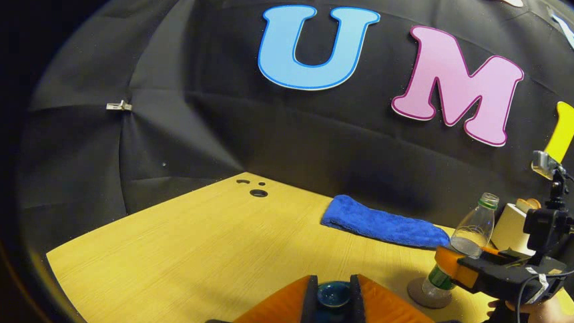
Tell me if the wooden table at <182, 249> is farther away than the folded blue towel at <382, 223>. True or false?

false

